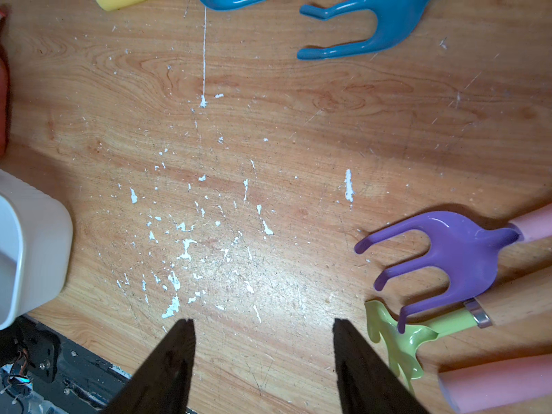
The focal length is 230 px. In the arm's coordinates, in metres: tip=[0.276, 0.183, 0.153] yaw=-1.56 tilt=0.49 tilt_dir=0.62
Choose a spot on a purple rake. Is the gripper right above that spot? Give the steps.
Purple rake: pixel (452, 246)
Where the gripper would land: (312, 249)
Gap right in the picture ≈ 0.114 m
Gap up in the picture ≈ 0.013 m
Picture right, in the arm's axes = (cos(yaw), sin(yaw)) = (cos(-1.56), sin(-1.56)) = (0.011, -1.000)
Picture up, in the arm's axes = (-sin(yaw), cos(yaw)) = (1.000, 0.011)
Move = gap right * picture right + gap up * picture up = 0.114 * (0.011, -1.000) + 0.013 * (1.000, 0.011) = (0.014, -0.114) m
Goal = tip + move = (0.276, 0.183) + (0.014, -0.114) = (0.290, 0.069) m
Distance to move = sqrt(0.014^2 + (-0.114)^2) = 0.115 m
Lined up (within 0.02 m)? 0.115 >= 0.02, so no
